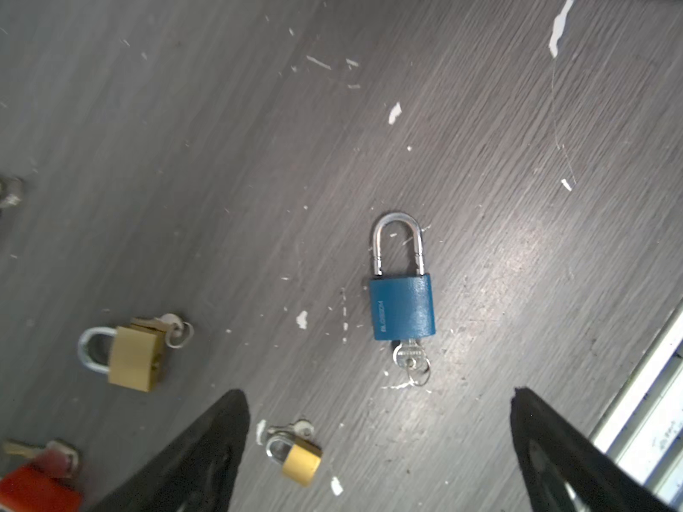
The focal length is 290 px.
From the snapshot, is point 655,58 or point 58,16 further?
point 58,16

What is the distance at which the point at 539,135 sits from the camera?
162 mm

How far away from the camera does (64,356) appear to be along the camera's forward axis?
221 millimetres

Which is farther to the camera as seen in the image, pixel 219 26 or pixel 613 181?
pixel 219 26

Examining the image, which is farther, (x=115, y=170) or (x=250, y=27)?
(x=115, y=170)

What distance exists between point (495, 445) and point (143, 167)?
28.5 cm

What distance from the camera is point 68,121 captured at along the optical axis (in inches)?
8.25

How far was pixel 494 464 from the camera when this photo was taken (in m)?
0.18

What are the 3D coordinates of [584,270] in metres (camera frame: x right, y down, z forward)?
(0.153, 0.009, 0.163)

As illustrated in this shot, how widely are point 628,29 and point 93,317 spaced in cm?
38.4

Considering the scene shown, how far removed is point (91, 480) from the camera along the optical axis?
22.3 centimetres

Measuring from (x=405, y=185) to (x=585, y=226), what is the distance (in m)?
0.12

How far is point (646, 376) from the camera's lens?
0.529 ft

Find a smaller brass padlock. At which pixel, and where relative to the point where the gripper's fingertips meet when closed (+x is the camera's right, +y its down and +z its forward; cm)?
(299, 457), offset (-3.6, 7.1, 9.4)

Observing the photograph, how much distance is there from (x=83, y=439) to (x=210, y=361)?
102mm

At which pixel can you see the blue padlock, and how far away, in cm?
(403, 306), 16.8 cm

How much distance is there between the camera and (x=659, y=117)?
150 millimetres

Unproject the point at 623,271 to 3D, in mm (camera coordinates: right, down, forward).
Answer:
(177, 9, 159)

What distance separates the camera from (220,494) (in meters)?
0.09
